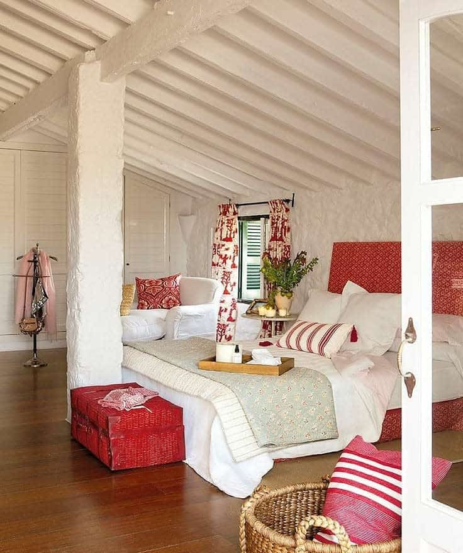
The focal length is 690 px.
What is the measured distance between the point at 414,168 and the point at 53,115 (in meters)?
5.21

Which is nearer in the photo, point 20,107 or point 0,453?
point 0,453

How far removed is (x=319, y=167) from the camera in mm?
6137

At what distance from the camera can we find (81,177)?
485cm

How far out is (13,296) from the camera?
336 inches

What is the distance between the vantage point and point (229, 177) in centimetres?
736

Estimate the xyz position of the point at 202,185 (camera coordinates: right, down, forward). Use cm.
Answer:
(-35, -108, 813)

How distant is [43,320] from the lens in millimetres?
8047

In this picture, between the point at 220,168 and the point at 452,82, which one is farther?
the point at 220,168

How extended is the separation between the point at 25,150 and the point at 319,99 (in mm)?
4834

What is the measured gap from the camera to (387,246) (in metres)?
5.66

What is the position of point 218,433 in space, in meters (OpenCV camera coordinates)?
(-0.07, 0.87, 3.79)

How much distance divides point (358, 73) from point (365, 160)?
133cm

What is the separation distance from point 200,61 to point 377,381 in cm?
252

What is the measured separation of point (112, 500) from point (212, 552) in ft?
2.68

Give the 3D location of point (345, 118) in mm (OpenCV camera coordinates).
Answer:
(834, -1160, 5035)

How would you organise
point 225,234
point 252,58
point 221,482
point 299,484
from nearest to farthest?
point 299,484
point 221,482
point 252,58
point 225,234

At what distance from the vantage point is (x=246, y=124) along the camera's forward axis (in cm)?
579

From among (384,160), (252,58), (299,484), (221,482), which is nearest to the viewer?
(299,484)

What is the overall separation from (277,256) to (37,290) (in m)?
3.09

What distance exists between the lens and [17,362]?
7.71 meters

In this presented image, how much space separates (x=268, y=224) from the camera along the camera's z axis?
7.76 metres

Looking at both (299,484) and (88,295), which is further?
(88,295)
